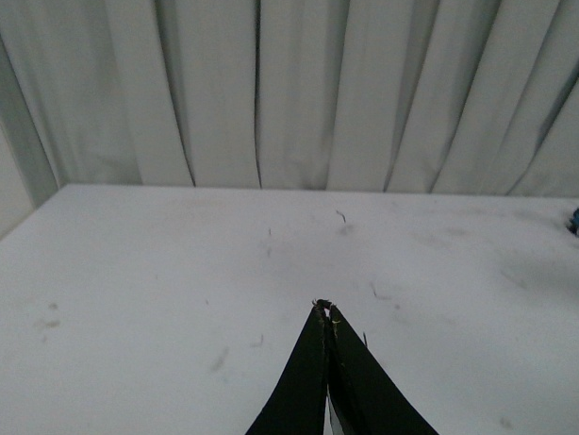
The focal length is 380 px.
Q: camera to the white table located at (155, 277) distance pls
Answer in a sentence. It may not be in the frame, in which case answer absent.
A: The estimated depth of the white table located at (155, 277) from the camera is 486 millimetres.
